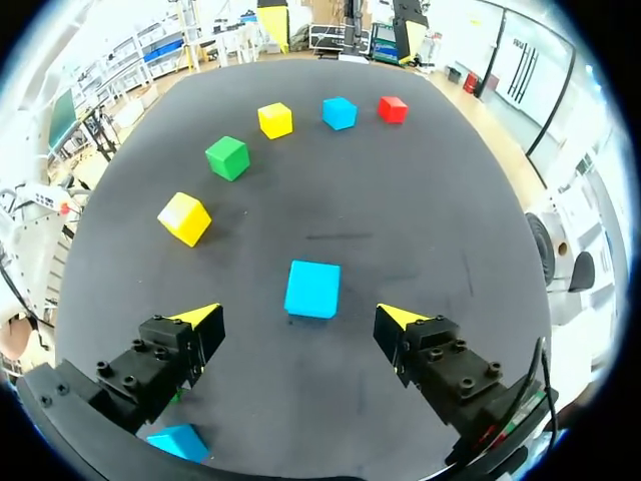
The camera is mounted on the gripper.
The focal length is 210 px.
If I stand where the camera is, which way do I move my hand to go from the free blue cube @ <314, 283> to the yellow cube @ <183, 215>, right or left?
Answer: left
Would the right arm have the shorter reach to the yellow cube @ <183, 215>, if arms stood at the photo's left and right edges?
Answer: no
Does reaching the red cube @ <393, 109> with the camera take a longer move than reaching the yellow cube @ <183, 215>?
Answer: yes
